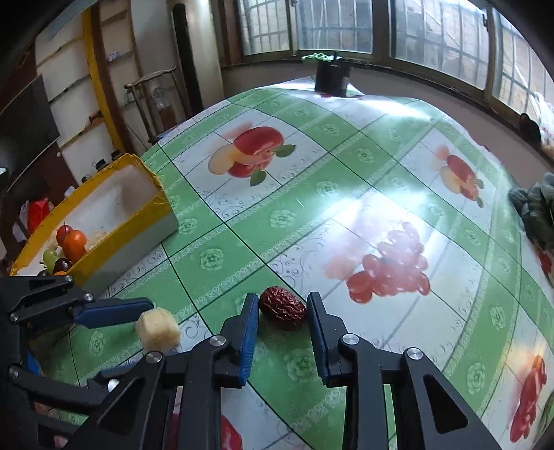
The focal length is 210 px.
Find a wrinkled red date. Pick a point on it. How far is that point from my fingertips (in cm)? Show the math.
Where the fingertips would meet: at (280, 304), depth ~ 12.9 cm
Wrinkled red date: at (279, 305), depth ~ 11.4 cm
Forward = object depth - fingertip depth = 11.4 - 12.9 = -1.5 cm
Right of the fingertips ~ 0.0 cm
Down from the fingertips ~ -0.4 cm
Total distance = sqrt(forward**2 + right**2 + down**2) = sqrt((-1.5)**2 + 0.0**2 + (-0.4)**2) = 1.6 cm
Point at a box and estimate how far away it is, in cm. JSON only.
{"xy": [124, 202], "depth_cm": 21.1}
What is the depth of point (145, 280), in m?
0.149
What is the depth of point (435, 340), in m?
0.100
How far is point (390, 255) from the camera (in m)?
0.146
